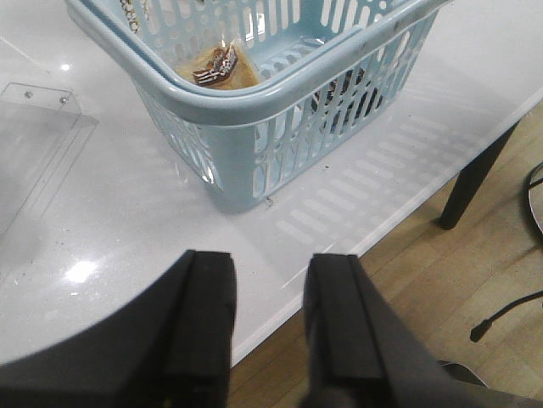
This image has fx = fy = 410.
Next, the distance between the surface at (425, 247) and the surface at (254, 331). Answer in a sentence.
The vector from the surface at (425, 247) to the surface at (254, 331) has a length of 40.3 inches.
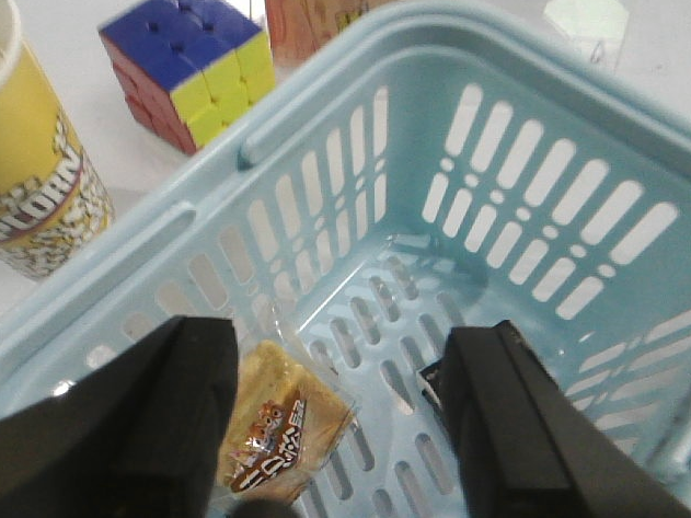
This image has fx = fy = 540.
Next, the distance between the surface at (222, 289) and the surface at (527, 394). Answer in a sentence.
The vector from the surface at (222, 289) to the surface at (527, 394) has a length of 8.5 inches.
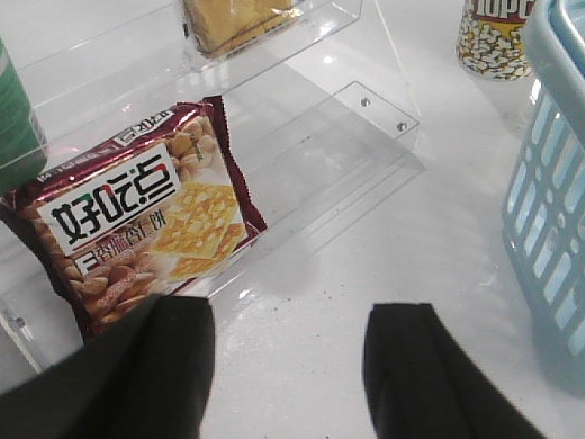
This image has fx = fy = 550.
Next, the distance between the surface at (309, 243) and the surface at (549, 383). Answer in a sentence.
The vector from the surface at (309, 243) to the surface at (549, 383) has a length of 7.6 inches.
